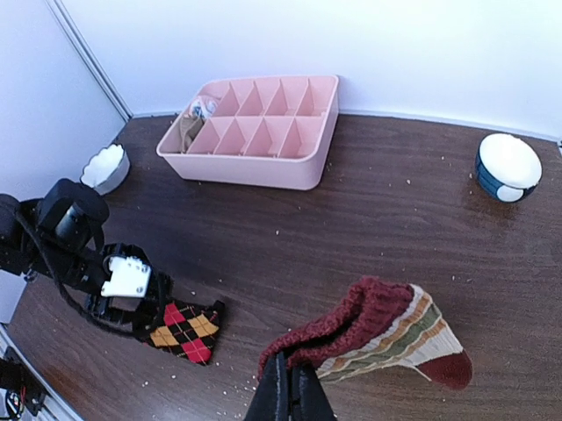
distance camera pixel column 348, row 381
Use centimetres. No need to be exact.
approximately 31 cm

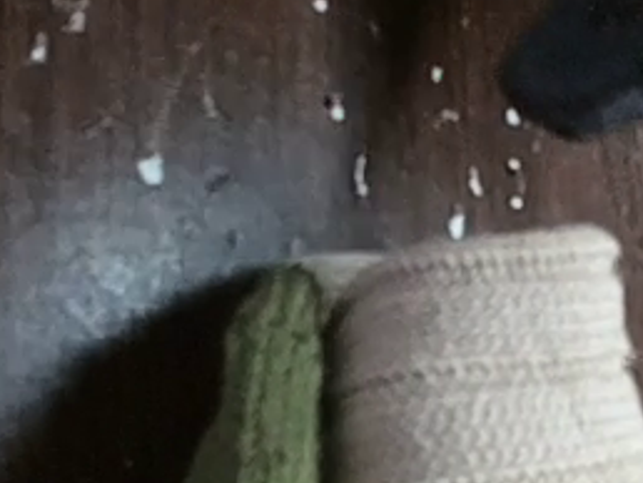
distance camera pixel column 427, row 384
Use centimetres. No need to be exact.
approximately 7 cm

